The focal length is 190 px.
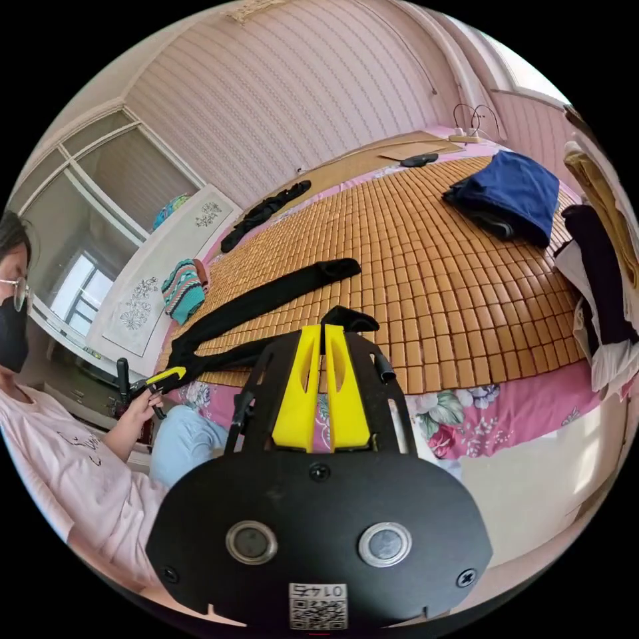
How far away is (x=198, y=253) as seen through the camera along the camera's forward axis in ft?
4.15

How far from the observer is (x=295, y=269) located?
515mm

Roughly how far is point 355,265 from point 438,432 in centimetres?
32.3

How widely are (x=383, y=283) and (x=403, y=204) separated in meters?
0.30

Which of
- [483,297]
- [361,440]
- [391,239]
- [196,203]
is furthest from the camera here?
[196,203]

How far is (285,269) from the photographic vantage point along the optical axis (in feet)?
1.79

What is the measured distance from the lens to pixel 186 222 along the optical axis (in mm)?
1182

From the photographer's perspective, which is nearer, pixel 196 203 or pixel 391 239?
pixel 391 239

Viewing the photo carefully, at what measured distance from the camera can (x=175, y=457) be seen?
315 mm

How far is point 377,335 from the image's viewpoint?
0.926 ft

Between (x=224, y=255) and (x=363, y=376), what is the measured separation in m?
1.28

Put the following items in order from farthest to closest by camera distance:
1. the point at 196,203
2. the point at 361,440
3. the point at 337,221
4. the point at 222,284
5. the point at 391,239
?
the point at 196,203, the point at 222,284, the point at 337,221, the point at 391,239, the point at 361,440

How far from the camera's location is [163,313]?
99.7cm

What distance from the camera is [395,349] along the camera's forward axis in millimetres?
257

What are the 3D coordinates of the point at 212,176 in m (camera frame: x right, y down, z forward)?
(-1.090, -1.493, 1.318)

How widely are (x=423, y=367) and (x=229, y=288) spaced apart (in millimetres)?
716

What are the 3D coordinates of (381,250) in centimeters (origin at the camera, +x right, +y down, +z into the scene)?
(13.2, -16.3, 37.2)

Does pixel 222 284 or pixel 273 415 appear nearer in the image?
pixel 273 415

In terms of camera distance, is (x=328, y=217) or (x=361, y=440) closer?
(x=361, y=440)

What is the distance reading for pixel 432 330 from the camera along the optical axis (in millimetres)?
240

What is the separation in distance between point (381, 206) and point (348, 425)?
580mm

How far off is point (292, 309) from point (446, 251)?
0.34m

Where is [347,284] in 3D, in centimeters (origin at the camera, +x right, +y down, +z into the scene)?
(5.4, -8.3, 36.7)
